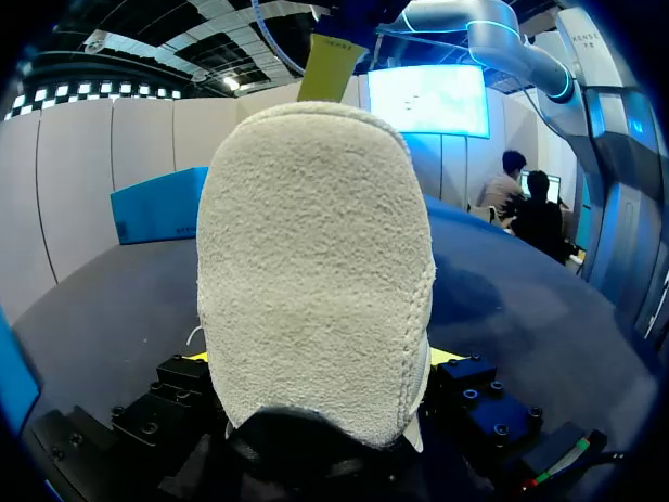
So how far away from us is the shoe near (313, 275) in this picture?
4.5 cm.
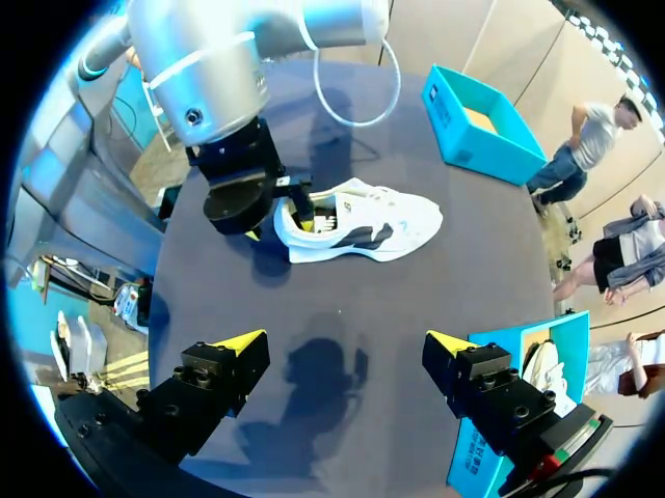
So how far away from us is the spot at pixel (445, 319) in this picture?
36.0 cm.
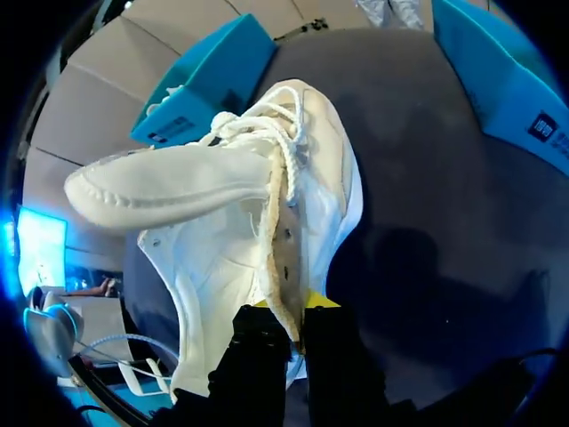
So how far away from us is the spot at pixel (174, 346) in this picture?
30.2 cm.
